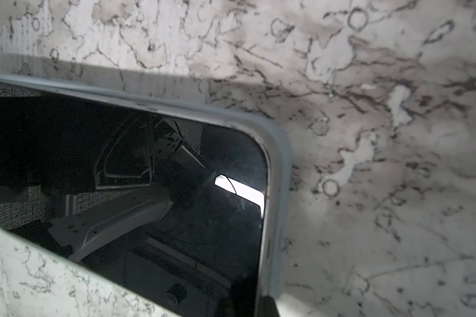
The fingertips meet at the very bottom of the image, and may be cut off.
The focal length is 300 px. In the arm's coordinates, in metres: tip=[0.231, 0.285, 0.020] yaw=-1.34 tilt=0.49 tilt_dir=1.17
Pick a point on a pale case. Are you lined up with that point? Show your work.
Pale case: pixel (278, 189)
Spot straight below the gripper: (262, 282)
Gap right in the image ≈ 0.007 m
Gap up in the image ≈ 0.036 m
Image right, in the arm's axes = (cos(yaw), sin(yaw)) = (cos(-1.34), sin(-1.34)) = (0.229, -0.973)
Image up, in the arm's axes = (-sin(yaw), cos(yaw)) = (0.973, 0.229)
Move = gap right × image right + gap up × image up = 0.007 × (0.229, -0.973) + 0.036 × (0.973, 0.229) = (0.037, 0.001) m
Goal = tip + move = (0.231, 0.285) + (0.037, 0.001) = (0.268, 0.286) m
Distance to move = √(0.037² + 0.001²) = 0.037 m
Lined up (within 0.02 m)? 0.037 ≥ 0.02, so no
